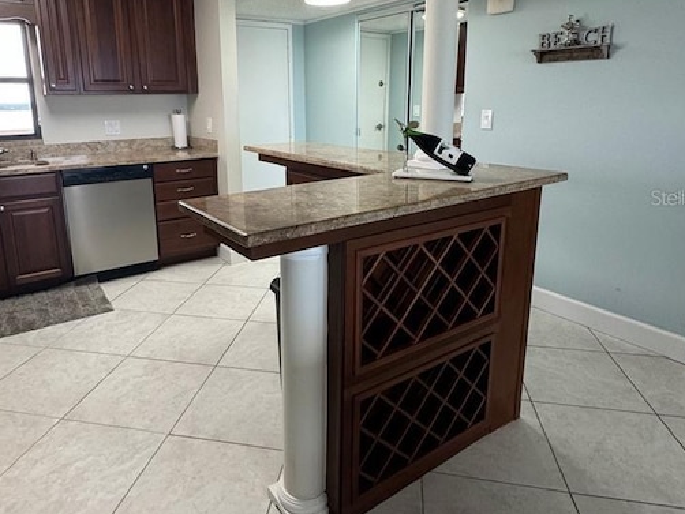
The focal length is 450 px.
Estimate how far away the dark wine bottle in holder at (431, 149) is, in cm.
169.5
